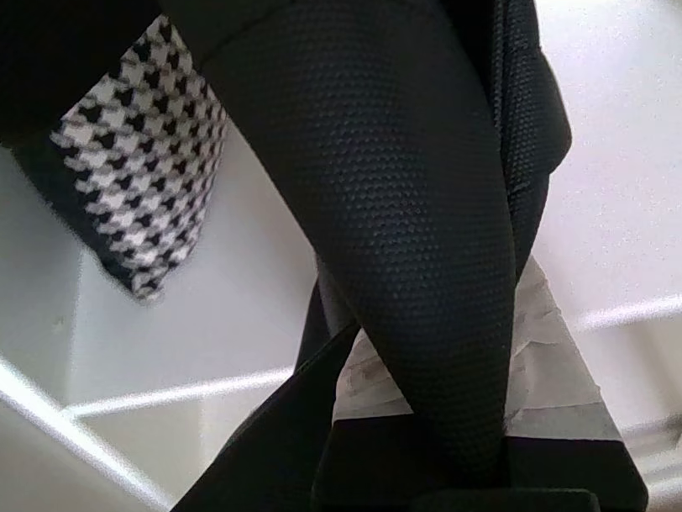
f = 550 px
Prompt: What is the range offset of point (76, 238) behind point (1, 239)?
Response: 9.1 centimeters

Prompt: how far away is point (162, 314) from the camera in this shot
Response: 44.8 centimeters

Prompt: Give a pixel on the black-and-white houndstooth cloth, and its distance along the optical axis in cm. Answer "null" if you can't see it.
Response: (139, 172), 41.3 centimeters

